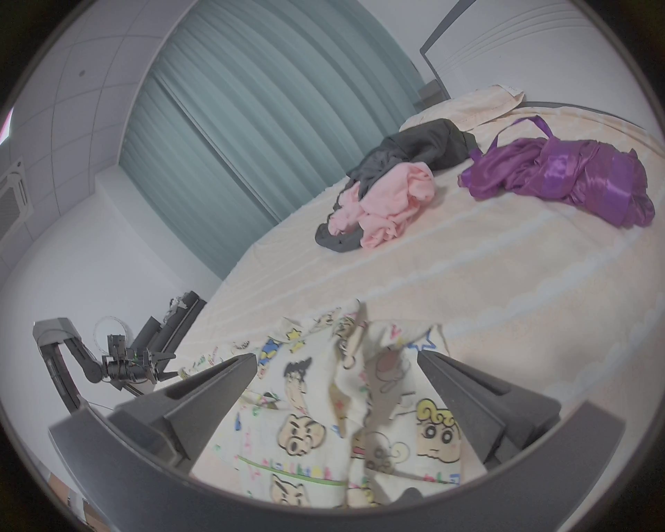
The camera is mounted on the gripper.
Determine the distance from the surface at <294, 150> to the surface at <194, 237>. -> Best guess: 1.77 metres.
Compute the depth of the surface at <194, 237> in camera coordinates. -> I'd say 2.03 metres.
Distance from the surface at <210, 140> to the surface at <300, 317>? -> Roughly 1.98 metres.
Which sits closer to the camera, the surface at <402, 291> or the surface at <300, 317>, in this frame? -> Looks like the surface at <402, 291>.
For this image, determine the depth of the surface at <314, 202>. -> It's about 1.08 metres away.
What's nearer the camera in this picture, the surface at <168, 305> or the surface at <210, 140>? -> The closer one is the surface at <210, 140>.
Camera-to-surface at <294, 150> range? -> Its depth is about 1.34 metres.
